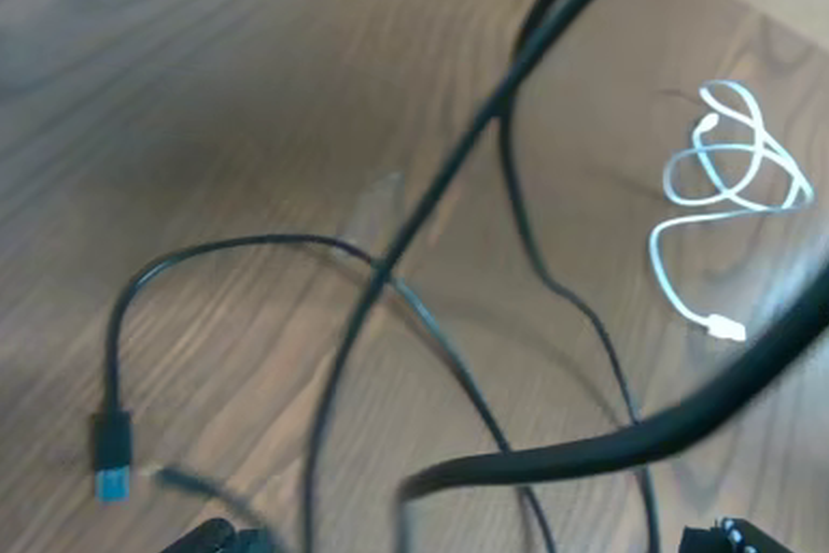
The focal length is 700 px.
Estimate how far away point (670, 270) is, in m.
0.505
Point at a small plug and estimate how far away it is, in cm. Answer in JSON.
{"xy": [113, 427], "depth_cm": 32.1}
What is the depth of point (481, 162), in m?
0.494
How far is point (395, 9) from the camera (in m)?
0.546
